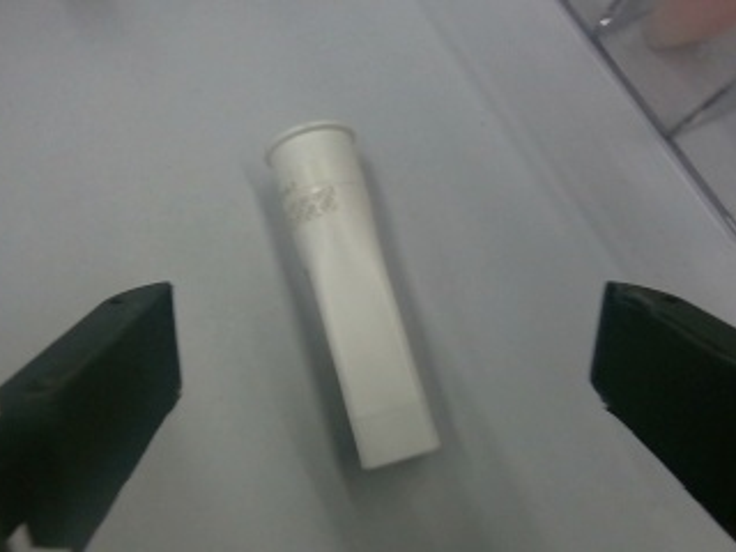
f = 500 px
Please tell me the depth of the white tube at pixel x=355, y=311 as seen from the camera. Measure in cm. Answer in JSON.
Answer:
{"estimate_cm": 13.3}
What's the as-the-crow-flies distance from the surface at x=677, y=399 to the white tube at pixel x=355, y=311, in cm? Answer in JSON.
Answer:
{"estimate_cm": 7.6}
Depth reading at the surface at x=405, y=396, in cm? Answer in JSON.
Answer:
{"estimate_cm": 13.1}
